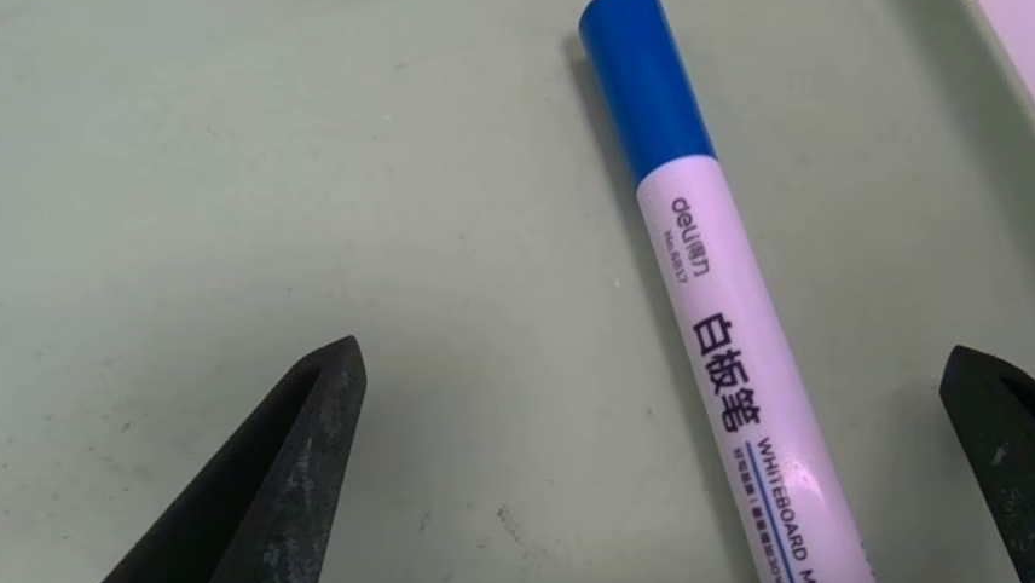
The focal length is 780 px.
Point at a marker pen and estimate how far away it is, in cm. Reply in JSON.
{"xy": [773, 456], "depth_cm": 11.6}
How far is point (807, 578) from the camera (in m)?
0.111
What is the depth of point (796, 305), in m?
0.140
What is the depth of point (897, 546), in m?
0.127
